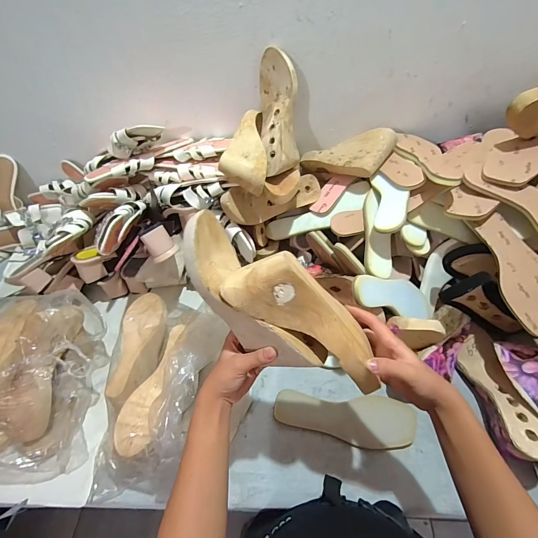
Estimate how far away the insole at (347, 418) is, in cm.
54.7
